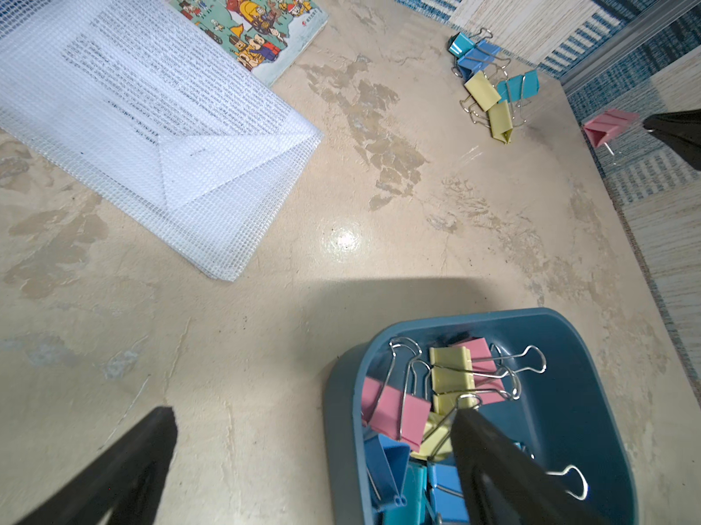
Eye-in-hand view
Q1. what depth is the point at (596,146) at
Use a full sentence.
A1. The range from the camera to the point at (596,146) is 65.3 cm.

Q2. Where along the depth axis is the point at (581,290), counting from the camera? Use a full sentence.
A2. The distance from the camera to the point at (581,290) is 44.5 cm.

Q3. So how much further back is the point at (296,266) than the point at (25,508), then? Use a full sentence.
A3. The offset in depth of the point at (296,266) relative to the point at (25,508) is 10.8 cm.

Q4. Ranking the point at (529,93) and the point at (283,372) by distance from the camera, which comes out farther? Use a full sentence.
A4. Between the point at (529,93) and the point at (283,372), the more distant from the lens is the point at (529,93).

